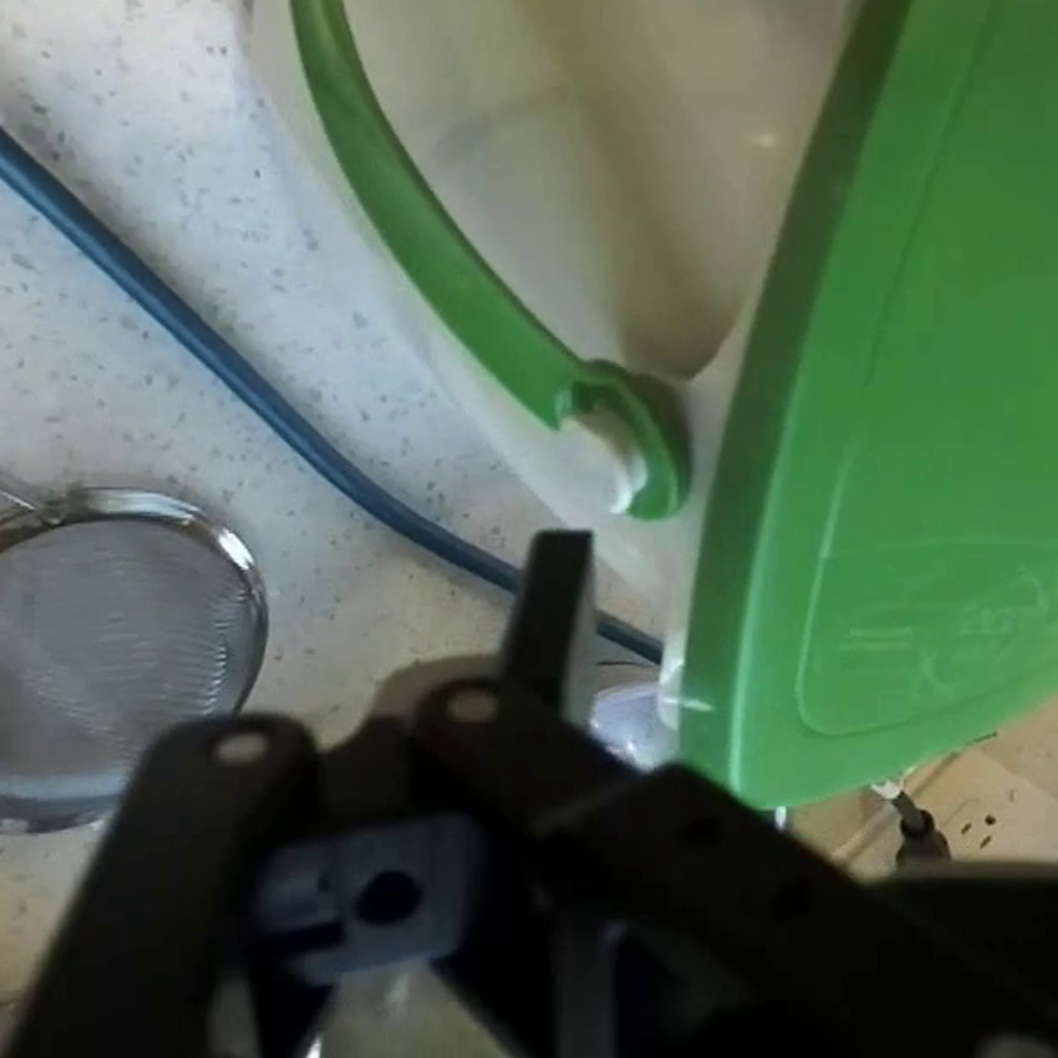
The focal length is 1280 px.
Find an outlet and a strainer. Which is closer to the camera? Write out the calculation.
Outlet: at (1004, 824), depth ≈ 66.7 cm
Strainer: at (72, 623), depth ≈ 33.1 cm
Depths: 33.1 < 66.7
Closer to the camera: strainer
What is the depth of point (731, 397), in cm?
16.8
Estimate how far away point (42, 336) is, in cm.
31.4
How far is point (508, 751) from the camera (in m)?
0.108
